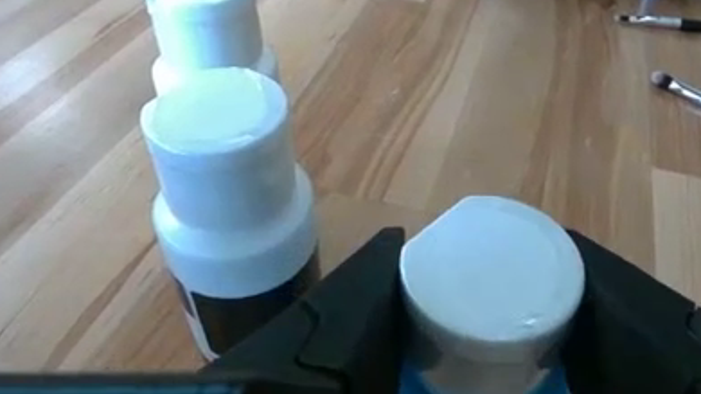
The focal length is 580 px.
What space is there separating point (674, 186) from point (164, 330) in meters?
0.203

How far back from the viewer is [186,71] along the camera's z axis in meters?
0.154

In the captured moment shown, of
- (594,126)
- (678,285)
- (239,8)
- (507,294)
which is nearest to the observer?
(507,294)

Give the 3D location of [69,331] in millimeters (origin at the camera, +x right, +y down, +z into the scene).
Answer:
(-86, 42, 195)

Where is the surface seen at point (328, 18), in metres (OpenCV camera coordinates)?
(-0.012, -0.103, 0.335)

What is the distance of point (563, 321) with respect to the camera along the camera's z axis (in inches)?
3.02

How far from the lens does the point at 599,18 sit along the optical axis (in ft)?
1.092

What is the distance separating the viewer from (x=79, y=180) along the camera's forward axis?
24.4cm

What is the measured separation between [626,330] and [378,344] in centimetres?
3.1

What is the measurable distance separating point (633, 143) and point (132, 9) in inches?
11.10

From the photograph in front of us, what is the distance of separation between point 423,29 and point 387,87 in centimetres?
6.2

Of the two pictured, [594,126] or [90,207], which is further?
[594,126]

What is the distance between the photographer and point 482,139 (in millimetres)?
256

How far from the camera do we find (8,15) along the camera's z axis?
0.341 metres

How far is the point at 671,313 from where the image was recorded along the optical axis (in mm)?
68

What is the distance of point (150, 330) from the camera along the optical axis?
0.638 ft

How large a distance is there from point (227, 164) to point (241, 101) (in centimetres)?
1.3

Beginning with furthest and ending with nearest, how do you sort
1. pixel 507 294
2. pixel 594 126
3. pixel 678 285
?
pixel 594 126 → pixel 678 285 → pixel 507 294

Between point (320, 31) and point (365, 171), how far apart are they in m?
0.118

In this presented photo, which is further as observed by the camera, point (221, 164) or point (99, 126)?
point (99, 126)

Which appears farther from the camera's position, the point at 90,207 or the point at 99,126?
the point at 99,126

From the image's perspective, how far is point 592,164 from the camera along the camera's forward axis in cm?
24.2

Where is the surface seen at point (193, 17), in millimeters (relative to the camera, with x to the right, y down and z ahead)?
(-38, -44, 144)
